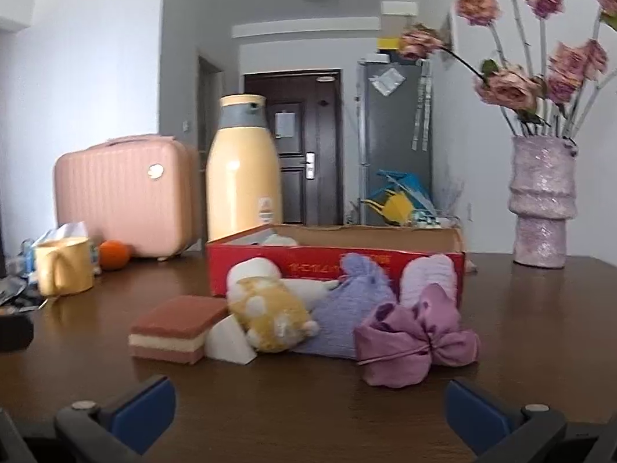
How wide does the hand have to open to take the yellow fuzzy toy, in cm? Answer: 5.5 centimeters.
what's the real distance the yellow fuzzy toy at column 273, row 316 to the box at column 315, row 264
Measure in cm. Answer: 16.3 centimeters.
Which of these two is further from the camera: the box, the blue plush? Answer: The box.
